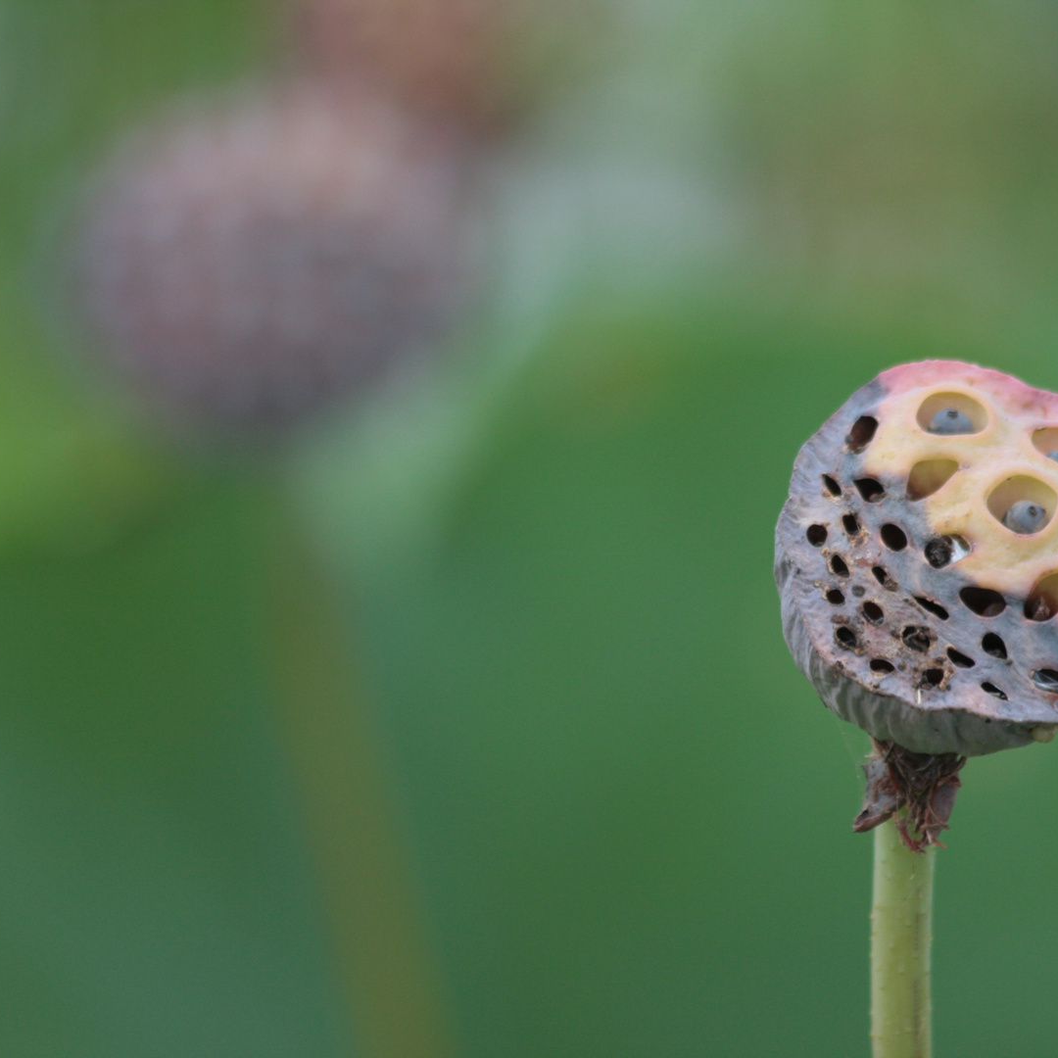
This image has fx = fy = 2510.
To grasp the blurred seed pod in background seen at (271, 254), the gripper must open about 9.5 cm.
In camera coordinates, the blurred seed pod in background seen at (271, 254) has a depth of 58.4 cm.
